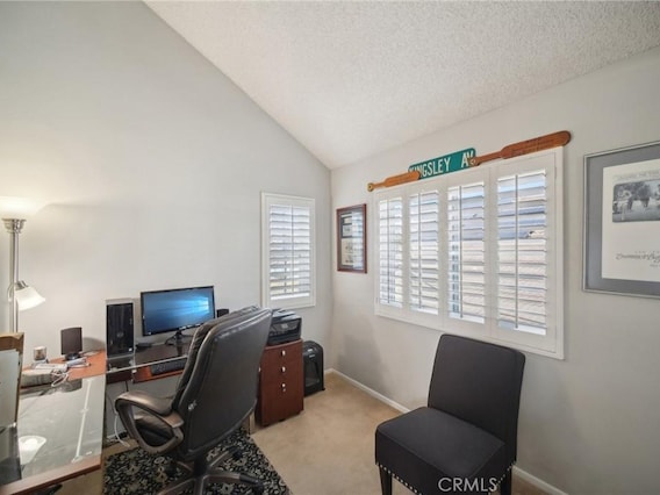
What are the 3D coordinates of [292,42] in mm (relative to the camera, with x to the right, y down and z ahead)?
(-277, -1510, 2138)

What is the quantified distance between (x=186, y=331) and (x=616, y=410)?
9.81ft

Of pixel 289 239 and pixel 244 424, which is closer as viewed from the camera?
pixel 244 424

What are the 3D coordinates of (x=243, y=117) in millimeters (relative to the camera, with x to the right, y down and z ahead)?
(-869, -1302, 2925)

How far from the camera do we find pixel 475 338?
2055 millimetres

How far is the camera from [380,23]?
5.79ft

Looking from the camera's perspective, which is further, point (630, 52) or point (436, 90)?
point (436, 90)

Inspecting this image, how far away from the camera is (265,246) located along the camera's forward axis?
3023 mm

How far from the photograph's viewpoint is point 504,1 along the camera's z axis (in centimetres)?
142

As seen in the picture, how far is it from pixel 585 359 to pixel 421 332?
1.09 m

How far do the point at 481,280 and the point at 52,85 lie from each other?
340 centimetres

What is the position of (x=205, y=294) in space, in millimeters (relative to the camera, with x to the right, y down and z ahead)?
(-1089, 413, 2541)

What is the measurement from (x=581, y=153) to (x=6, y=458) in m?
3.00

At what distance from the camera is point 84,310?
7.30 ft

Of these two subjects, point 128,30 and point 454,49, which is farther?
point 128,30

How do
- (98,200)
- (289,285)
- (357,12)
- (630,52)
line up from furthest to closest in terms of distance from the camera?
(289,285)
(98,200)
(357,12)
(630,52)

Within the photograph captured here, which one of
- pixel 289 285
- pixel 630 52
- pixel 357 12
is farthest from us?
pixel 289 285

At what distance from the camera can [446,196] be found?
2247 mm

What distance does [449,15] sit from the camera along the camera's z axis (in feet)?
5.17

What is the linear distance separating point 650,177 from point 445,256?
1157mm

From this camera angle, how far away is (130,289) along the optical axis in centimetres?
239

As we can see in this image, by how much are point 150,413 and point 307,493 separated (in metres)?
1.07

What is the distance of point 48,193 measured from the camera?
2126 millimetres
